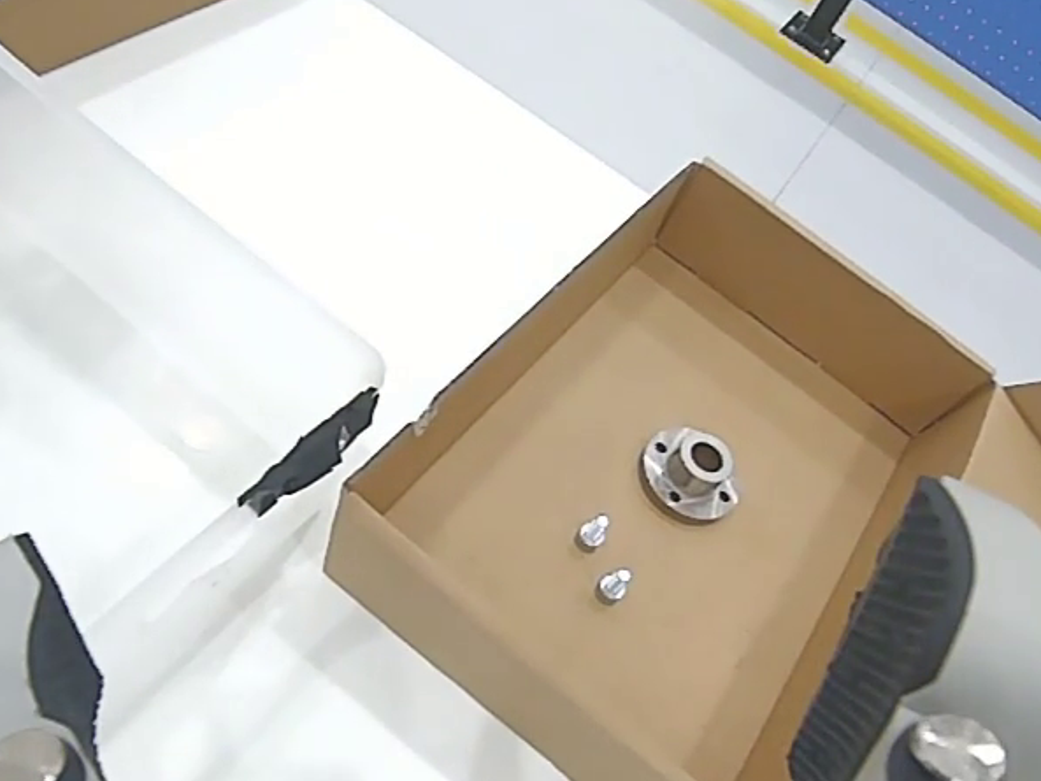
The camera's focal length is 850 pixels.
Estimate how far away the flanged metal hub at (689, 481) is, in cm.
44.3
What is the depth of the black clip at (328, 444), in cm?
31.7
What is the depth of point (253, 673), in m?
0.347
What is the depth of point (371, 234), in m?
0.484
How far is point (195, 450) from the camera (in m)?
0.387
